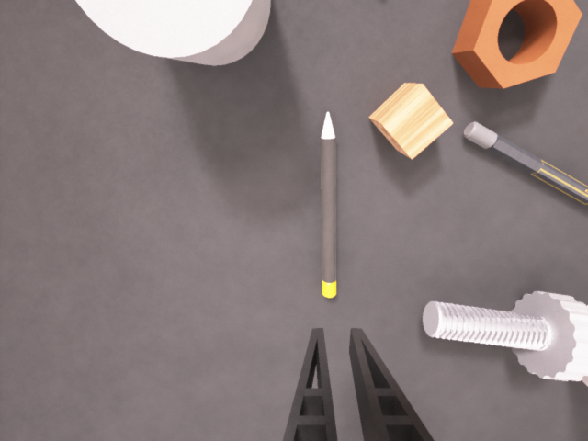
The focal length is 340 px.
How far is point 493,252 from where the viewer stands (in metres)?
0.20

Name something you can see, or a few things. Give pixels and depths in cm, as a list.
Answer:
- cube (411, 118): 15.2 cm
- pen (328, 208): 18.2 cm
- pencil (526, 162): 17.6 cm
- nut (536, 46): 15.3 cm
- bolt (537, 332): 18.9 cm

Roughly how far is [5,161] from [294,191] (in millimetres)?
149

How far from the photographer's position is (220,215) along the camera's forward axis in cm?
19.1

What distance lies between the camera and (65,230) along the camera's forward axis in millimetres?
191

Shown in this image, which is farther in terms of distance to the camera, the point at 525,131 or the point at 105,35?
the point at 525,131

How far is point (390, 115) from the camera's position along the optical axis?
0.494ft

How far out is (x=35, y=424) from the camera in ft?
0.81

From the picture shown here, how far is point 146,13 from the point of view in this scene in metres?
0.09

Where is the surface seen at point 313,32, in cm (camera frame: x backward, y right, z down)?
(-15.8, 0.9, -8.6)

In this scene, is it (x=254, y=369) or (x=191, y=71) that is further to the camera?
(x=254, y=369)

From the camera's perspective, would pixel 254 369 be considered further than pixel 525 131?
Yes

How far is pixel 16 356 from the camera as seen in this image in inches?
8.81

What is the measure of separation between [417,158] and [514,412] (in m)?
0.22

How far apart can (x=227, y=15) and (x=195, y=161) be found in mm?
94

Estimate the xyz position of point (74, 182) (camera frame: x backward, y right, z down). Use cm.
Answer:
(-18.1, -11.5, -2.0)

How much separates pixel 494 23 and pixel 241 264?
167mm

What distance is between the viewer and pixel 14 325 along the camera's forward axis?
21.4 cm
